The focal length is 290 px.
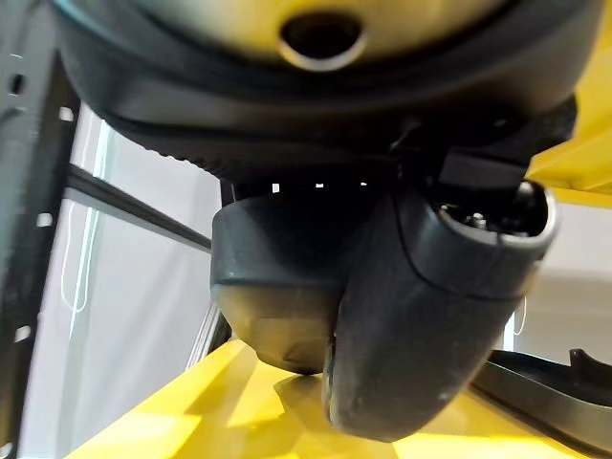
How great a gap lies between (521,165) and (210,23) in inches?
2.43

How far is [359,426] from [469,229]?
0.070 meters

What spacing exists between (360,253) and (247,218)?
0.118ft

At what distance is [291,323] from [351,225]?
0.037m

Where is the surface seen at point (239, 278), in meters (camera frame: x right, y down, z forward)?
(-0.022, 0.010, 0.083)

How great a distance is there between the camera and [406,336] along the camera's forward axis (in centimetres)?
6.7

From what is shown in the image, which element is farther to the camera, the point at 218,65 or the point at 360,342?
the point at 360,342

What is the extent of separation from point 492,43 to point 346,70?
0.023 meters

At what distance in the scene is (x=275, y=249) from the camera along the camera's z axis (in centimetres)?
8.2

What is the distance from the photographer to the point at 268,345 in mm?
109

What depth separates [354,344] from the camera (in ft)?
0.251

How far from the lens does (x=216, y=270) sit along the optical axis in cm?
9.0

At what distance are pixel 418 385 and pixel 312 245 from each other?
4.6 centimetres

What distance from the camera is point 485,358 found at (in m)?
0.069

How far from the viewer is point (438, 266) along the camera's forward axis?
58mm

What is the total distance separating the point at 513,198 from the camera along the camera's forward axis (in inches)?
2.35

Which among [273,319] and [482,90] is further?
[273,319]

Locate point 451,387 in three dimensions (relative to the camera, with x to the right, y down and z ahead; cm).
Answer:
(3.4, 3.6, 7.3)

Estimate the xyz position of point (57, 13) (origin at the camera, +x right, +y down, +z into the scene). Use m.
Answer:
(-0.040, -0.036, 0.043)

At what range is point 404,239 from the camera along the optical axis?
0.202ft
